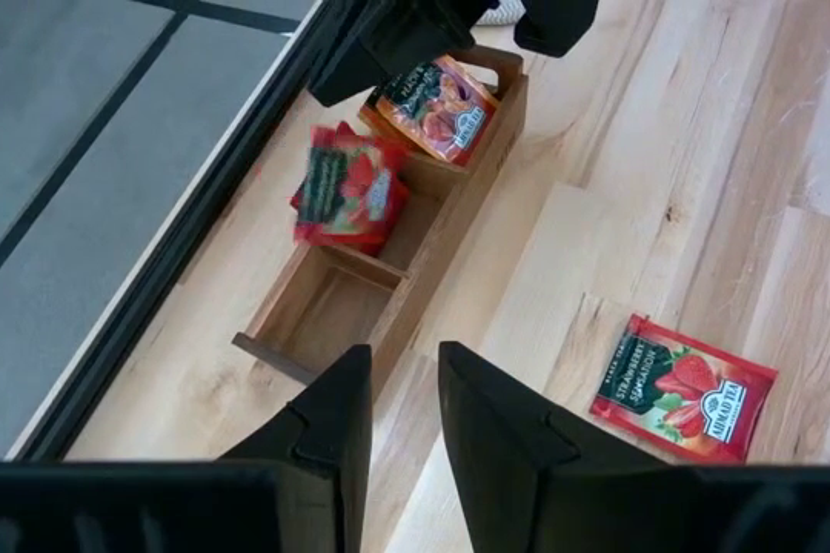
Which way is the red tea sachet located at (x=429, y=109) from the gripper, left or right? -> right
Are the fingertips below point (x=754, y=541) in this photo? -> no
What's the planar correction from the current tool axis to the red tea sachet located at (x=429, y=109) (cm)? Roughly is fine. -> 3 centimetres right / 5 centimetres up
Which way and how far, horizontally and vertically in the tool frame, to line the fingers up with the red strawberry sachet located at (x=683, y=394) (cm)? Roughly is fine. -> 16 centimetres right / 9 centimetres down
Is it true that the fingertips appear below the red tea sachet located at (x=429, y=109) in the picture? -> yes
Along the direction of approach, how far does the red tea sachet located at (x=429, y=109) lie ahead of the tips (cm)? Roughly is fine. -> about 24 centimetres
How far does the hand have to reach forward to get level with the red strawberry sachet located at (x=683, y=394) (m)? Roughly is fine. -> about 0.14 metres
